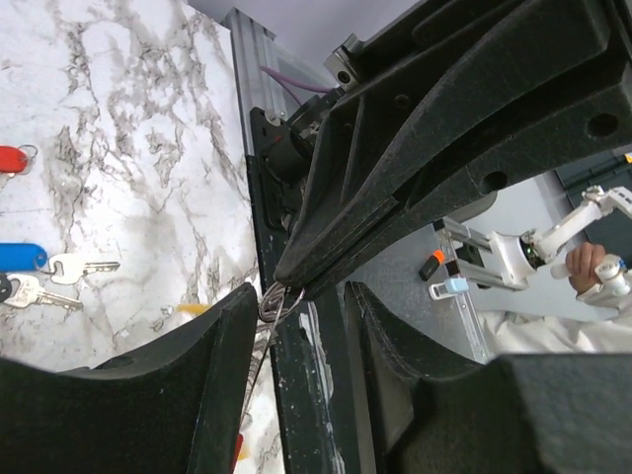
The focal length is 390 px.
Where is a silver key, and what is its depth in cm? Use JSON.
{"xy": [75, 267], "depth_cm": 31.2}
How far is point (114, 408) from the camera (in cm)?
4.7
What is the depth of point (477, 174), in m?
0.125
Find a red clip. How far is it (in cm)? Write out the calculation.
Position in the image: (14, 160)
Opposite edges: (14, 147), (14, 172)
Size in pixels = 172 - 147 = 25 px
Physical size ≈ 2.1 cm
Depth = focal length × physical size / size in pixels = 390 × 2.1 / 25 = 32.8 cm
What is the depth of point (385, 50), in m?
0.156
